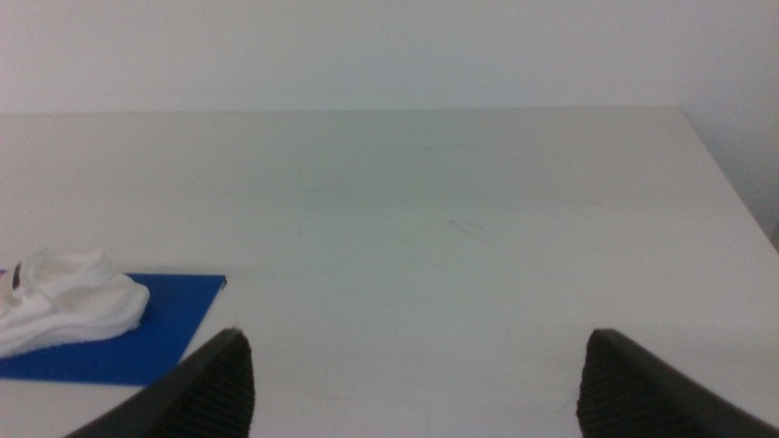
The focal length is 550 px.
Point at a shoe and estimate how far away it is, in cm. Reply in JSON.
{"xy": [71, 302], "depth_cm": 35.3}
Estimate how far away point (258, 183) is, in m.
0.51
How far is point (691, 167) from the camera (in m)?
0.49
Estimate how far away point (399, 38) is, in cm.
59.3
